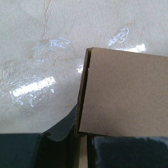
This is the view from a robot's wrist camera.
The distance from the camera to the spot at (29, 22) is 16.6 cm.
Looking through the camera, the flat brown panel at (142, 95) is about 7.4 cm away.
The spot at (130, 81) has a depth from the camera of 7.8 cm.
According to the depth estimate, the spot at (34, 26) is 16.6 cm from the camera.
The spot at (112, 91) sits 7.7 cm from the camera.
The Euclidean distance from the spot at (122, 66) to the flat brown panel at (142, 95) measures 2.1 cm.
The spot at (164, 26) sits 16.5 cm from the camera.
